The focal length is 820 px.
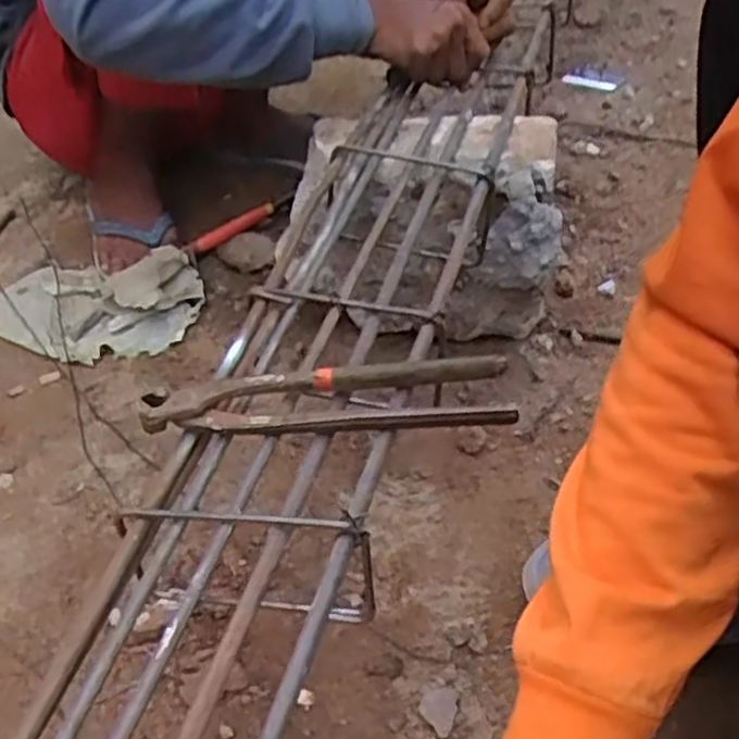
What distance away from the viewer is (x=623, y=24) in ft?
4.684

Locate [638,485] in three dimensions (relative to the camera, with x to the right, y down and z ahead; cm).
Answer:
(11.0, 4.8, 33.6)

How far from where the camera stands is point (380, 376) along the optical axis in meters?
0.495

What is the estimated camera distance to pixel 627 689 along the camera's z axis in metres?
0.320

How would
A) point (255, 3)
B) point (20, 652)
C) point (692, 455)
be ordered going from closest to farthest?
point (692, 455) → point (20, 652) → point (255, 3)

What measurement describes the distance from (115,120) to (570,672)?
2.480ft

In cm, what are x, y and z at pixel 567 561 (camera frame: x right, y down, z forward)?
(8.4, 8.1, 34.5)

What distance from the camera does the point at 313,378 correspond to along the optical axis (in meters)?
0.489

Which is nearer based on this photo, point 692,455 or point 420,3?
point 692,455

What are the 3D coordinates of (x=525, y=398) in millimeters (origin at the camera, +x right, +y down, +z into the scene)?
(146, 28, 771)

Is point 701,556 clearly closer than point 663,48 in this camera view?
Yes

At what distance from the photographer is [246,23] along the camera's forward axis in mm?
714

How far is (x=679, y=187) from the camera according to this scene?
1.003 metres

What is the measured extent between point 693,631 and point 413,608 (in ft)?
0.957

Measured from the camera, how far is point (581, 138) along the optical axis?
112.8cm

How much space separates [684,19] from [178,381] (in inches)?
41.99

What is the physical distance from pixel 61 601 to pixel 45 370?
0.290 m

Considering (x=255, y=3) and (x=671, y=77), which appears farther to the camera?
(x=671, y=77)

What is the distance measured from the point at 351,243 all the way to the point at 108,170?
1.278 ft

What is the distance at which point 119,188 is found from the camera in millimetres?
1038

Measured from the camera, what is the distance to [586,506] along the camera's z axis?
13.85 inches

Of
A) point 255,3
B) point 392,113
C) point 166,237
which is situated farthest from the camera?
point 166,237

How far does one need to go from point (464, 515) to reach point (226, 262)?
0.436 metres
